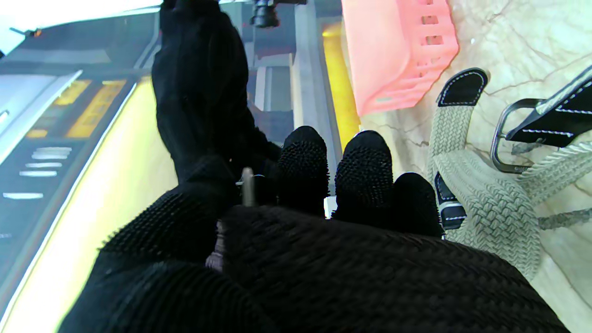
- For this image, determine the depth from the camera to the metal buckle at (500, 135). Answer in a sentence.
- The camera sees the metal buckle at (500, 135) at a depth of 15.3 cm.
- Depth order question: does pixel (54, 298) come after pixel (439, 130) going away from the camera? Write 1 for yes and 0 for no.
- 1
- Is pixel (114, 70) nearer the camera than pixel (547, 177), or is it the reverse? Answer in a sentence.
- For pixel (114, 70) versus pixel (547, 177), closer to the camera is pixel (547, 177).
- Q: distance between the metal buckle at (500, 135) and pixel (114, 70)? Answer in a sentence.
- From the metal buckle at (500, 135) to pixel (114, 70) it is 96.3 cm.
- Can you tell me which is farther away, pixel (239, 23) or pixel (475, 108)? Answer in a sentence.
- Checking pixel (239, 23) against pixel (475, 108), the farther from the camera turns out to be pixel (239, 23).
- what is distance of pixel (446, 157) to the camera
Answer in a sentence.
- The distance between the lens and pixel (446, 157) is 23.3 cm.
